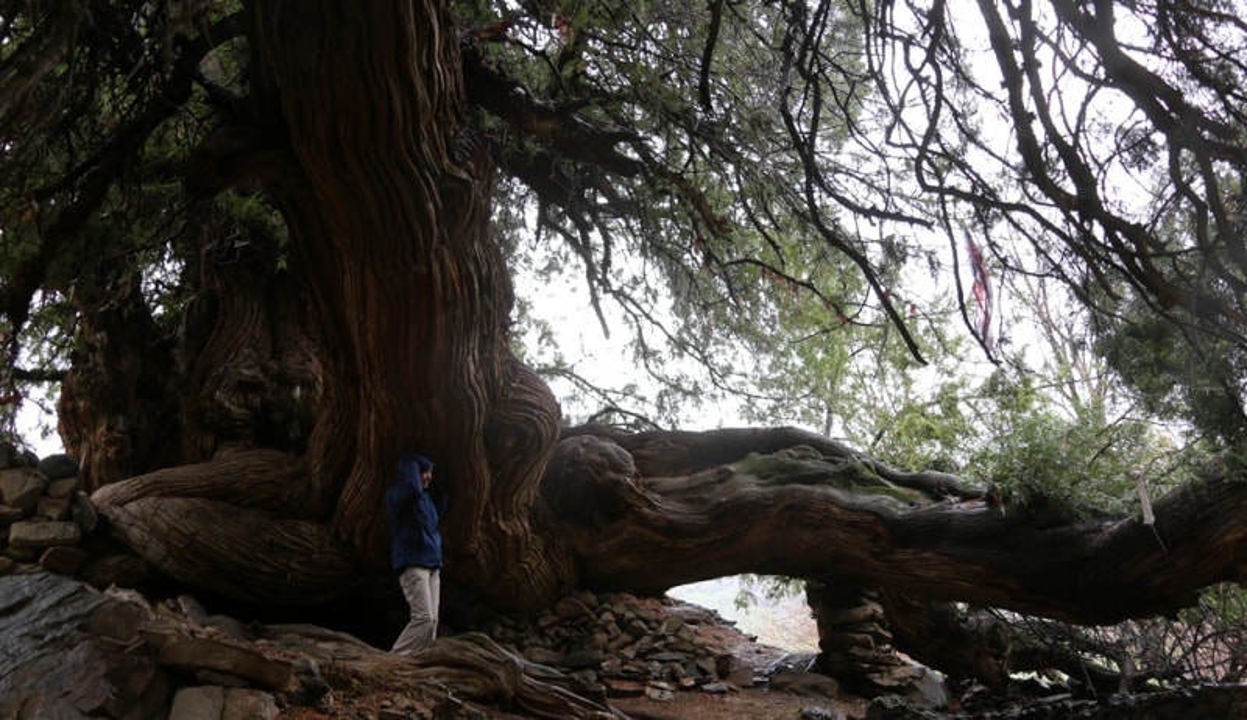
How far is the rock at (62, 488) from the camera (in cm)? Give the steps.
Edge pixels: (45, 492), (78, 484)
Physical size ≈ 20.9 cm
Apparent size = √((78 − 45)² + (492 − 484)²) = 34 px
Focal length ≈ 890 px
Distance from the camera = focal length × physical size ÷ apparent size = 890 × 20.9 ÷ 34 = 547.1 cm
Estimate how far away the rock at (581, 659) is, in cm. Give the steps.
Edge pixels: (563, 662), (605, 658)
Physical size ≈ 30.9 cm
Apparent size = √((605 − 563)² + (662 − 658)²) = 42 px
Distance from the camera = focal length × physical size ÷ apparent size = 890 × 30.9 ÷ 42 = 654.8 cm
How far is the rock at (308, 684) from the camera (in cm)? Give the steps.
Edge pixels: (308, 657), (308, 706)
Physical size ≈ 22.7 cm
Apparent size = 706 − 657 = 49 px
Distance from the camera = focal length × physical size ÷ apparent size = 890 × 22.7 ÷ 49 = 412.3 cm
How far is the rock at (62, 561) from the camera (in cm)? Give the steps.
Edge pixels: (39, 558), (86, 563)
Physical size ≈ 28.0 cm
Apparent size = √((86 − 39)² + (563 − 558)²) = 47 px
Distance from the camera = focal length × physical size ÷ apparent size = 890 × 28.0 ÷ 47 = 530.2 cm
